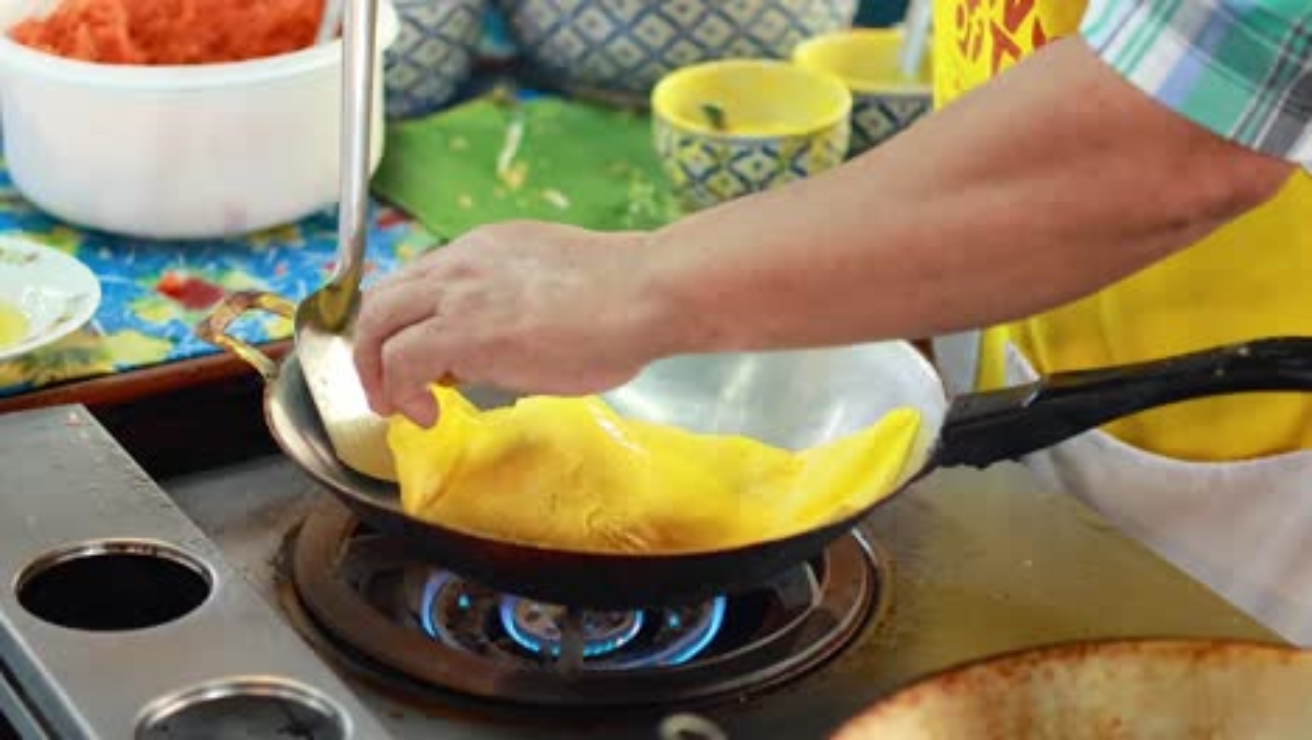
**Question:** What's the distance to the gas burner @ (564,643) from the camera position?
**Answer:** The depth is 1.33 m.

**Question:** How long is the gas burner @ (564,643) at its longest point?
**Answer:** Somewhere around 0.25 m.

**Question:** Roughly how long would you say the yellow ceramic cup @ (747,127) is?
**Answer:** Around 0.11 m, longest side.

**Question:** What is the maximum extent of the yellow egg crepe?
**Answer:** close to 0.22 m

